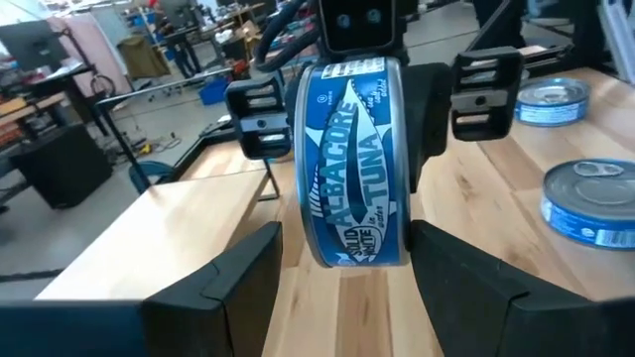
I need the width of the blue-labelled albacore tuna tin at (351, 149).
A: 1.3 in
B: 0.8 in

A: 1.3 in

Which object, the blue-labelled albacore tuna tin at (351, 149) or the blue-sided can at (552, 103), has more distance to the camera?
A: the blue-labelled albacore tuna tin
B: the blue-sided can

B: the blue-sided can

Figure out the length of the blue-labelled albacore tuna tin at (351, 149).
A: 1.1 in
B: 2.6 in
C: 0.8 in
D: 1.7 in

B: 2.6 in

